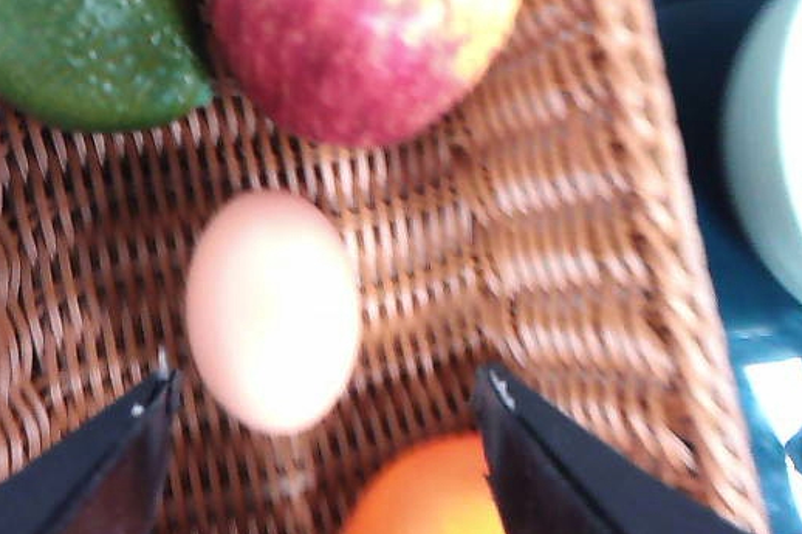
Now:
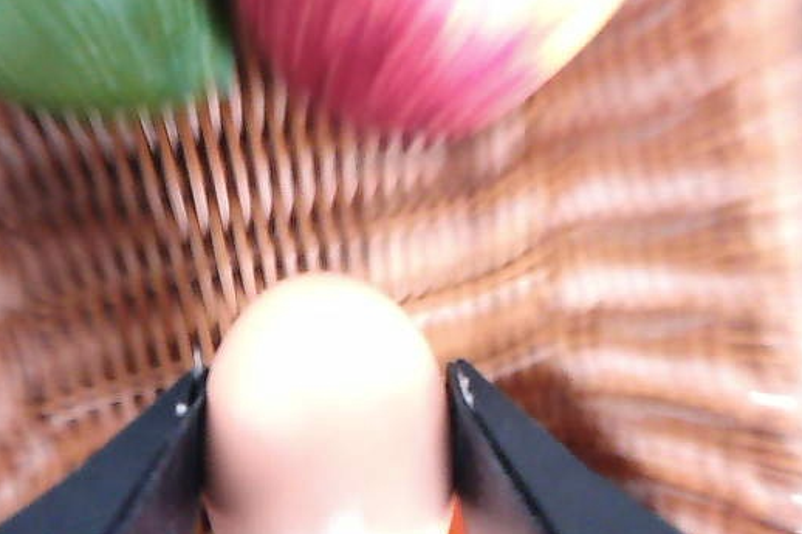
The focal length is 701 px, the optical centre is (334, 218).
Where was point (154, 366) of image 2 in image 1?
[139, 345]
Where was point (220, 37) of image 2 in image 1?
[195, 57]
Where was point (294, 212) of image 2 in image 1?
hidden
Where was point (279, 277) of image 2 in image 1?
hidden
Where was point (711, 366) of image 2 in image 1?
[616, 332]
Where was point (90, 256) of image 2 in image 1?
[84, 249]
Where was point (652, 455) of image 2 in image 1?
[575, 418]
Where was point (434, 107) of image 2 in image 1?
[369, 110]
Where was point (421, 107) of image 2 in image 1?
[359, 110]
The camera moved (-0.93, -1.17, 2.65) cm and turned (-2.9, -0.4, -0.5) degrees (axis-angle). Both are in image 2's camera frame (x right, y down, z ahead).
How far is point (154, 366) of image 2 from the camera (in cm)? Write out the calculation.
Same point in image 1: (139, 345)
Lens distortion: small
Corrected for the turn = (139, 345) rotated by (2.9, 0.4, 0.5) degrees = (145, 307)
Shift in y = 307 − 366 = -59 px
Pixels from centre = 307 − 218 = 89 px
Depth = (focal length × move down − pixels from centre × move ahead) / shift = (701 × (-1.17) − 89 × 2.65) / (-59) = (-820.17 − 235.85) / (-59) = -1056.02 / (-59) = 17.9 cm
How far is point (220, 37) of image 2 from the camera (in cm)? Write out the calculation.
Same point in image 1: (195, 57)
Lens distortion: small
Corrected for the turn = (195, 57) rotated by (2.9, 0.4, 0.5) degrees = (200, 18)
Shift in x = 200 − 220 = -20 px
Pixels from centre = 200 − 334 = -134 px
Depth = (focal length × move right − pixels from centre × move ahead) / shift = (701 × (-0.93) − (-134) × 2.65) / (-20) = (-651.93 − (-355.1)) / (-20) = -296.83 / (-20) = 14.8 cm
